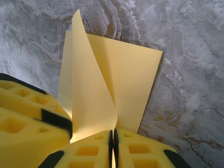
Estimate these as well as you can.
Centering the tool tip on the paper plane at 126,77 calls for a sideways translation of 0.8 cm to the right.
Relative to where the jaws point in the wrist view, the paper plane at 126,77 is 3.9 cm up.
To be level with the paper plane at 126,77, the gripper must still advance 1.2 cm.
